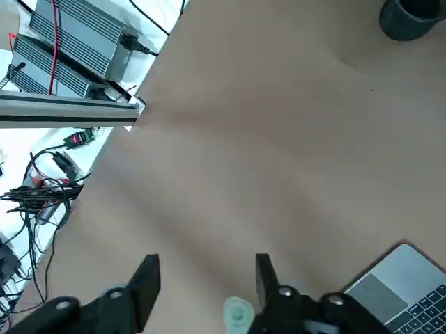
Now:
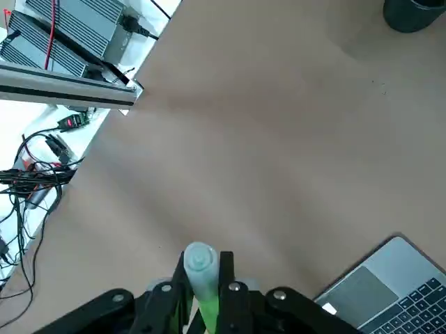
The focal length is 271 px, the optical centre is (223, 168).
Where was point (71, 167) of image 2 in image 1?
[78, 183]
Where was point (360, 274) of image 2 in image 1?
[368, 282]
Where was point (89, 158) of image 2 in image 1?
[95, 174]
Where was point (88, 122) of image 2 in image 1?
[93, 139]
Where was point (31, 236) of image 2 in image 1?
[42, 251]
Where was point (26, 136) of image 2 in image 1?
[33, 154]
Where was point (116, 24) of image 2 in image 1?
[116, 44]
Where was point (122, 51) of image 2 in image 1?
[123, 69]
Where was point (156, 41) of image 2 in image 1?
[156, 57]
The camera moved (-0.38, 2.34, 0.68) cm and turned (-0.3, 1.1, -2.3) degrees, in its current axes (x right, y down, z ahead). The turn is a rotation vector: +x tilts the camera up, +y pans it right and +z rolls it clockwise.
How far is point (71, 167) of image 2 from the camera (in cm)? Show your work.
Same point in image 1: (78, 183)
Lens distortion: small
With the camera's turn undone = (78, 183) rotated by (0.3, -1.1, 2.3) degrees = (71, 176)
Disparity in y = 176 - 167 = 9 px, too small to triangulate
Depth by eye: about 70.6 cm
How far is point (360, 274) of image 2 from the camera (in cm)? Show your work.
Same point in image 1: (368, 282)
Lens distortion: small
With the camera's turn undone = (368, 282) rotated by (0.3, -1.1, 2.3) degrees = (356, 285)
Disparity in y = 285 - 274 = 11 px
Pixels from centre = 285 - 168 = 117 px
Depth = (focal length * move down - pixels from centre * move ahead) / disparity = (271 * 2.34 - 117 * 0.68) / 11 = (634.14 - 79.56) / 11 = 554.58 / 11 = 50.4 cm
